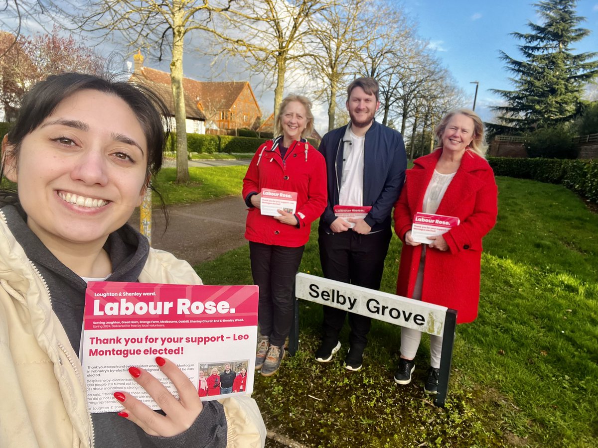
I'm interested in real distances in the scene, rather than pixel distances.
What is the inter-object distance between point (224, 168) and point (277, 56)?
5.58m

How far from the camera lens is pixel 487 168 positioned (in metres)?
2.55

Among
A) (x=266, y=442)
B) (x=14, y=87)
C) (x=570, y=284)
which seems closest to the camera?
(x=266, y=442)

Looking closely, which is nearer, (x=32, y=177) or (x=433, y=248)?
(x=32, y=177)

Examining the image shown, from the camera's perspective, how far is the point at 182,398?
101cm

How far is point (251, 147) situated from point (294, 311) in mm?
29923

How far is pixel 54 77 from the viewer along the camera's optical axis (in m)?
1.09

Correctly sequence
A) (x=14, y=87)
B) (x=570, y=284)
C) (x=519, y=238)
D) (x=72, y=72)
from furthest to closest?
(x=14, y=87), (x=519, y=238), (x=570, y=284), (x=72, y=72)

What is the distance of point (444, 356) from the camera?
8.41 feet

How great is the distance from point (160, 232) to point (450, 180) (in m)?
5.47

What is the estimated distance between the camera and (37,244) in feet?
3.21

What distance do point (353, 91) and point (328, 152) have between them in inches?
20.6

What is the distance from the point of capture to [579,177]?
13.7 metres

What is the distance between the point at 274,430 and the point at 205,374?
172 cm

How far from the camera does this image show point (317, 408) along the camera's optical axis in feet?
8.73

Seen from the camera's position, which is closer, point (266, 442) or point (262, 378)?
point (266, 442)

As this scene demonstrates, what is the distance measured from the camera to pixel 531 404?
9.07 feet

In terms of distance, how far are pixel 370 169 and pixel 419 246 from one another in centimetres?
72

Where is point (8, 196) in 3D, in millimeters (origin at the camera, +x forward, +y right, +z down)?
(1147, -955, -89)

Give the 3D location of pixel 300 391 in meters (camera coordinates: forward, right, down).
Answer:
(2.85, 0.01, 1.37)

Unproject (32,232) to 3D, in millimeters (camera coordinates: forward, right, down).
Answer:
(997, -762, 24)

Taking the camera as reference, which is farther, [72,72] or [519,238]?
[519,238]

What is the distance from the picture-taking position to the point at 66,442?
2.82 ft
